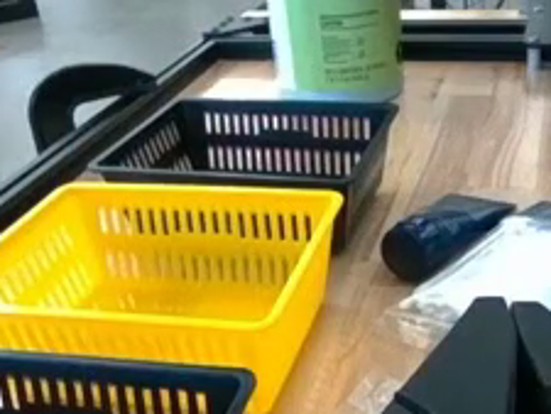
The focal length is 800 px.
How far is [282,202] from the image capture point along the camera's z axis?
0.403m

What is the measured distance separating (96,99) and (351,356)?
39.0 centimetres

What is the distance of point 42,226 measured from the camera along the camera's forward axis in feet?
1.390

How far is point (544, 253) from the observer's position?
37.0cm

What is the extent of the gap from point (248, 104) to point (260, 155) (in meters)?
0.035

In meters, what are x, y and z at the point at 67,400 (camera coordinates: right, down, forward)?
(-0.075, 0.072, 0.315)

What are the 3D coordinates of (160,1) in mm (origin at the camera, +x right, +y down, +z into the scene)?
(-618, -1161, 4699)

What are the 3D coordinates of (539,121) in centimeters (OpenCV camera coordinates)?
(20.2, -6.6, 58.3)

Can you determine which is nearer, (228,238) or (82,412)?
(82,412)

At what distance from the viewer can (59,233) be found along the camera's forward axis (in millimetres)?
432

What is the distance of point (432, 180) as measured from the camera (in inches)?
20.43

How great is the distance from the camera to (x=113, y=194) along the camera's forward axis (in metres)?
0.434

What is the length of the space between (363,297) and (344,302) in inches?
0.42

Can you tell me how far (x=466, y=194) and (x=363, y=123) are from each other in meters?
0.080

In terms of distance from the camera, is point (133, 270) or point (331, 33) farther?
point (331, 33)

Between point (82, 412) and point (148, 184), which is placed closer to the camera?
point (82, 412)

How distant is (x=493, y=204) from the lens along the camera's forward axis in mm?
464

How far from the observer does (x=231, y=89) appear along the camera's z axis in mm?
727

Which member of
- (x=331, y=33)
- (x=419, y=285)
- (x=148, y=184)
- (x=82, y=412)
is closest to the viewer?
(x=82, y=412)

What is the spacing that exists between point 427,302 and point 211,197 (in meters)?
0.121

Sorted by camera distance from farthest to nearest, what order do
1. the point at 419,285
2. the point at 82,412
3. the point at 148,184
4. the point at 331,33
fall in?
the point at 331,33 → the point at 148,184 → the point at 419,285 → the point at 82,412

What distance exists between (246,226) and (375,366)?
0.102m

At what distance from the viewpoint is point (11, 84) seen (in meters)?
3.730
